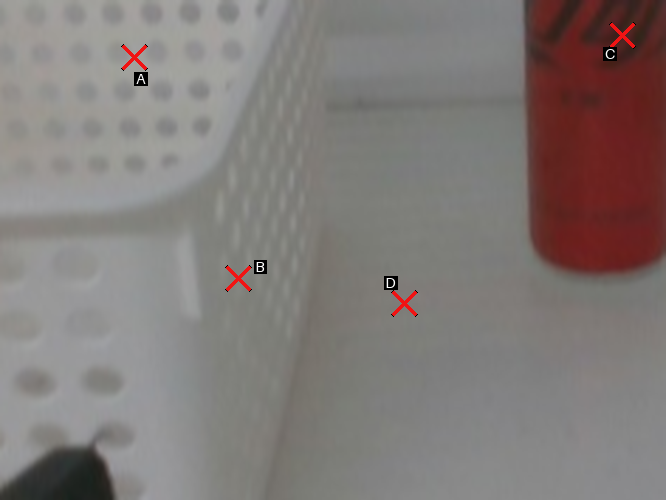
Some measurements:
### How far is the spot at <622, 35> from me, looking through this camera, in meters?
Around 0.420 metres.

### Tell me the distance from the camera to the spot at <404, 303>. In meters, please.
Around 0.487 metres.

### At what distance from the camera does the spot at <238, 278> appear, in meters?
Around 0.312 metres.

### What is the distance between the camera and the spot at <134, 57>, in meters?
Around 0.503 metres.

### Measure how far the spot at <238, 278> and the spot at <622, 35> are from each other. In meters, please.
Around 0.179 metres.

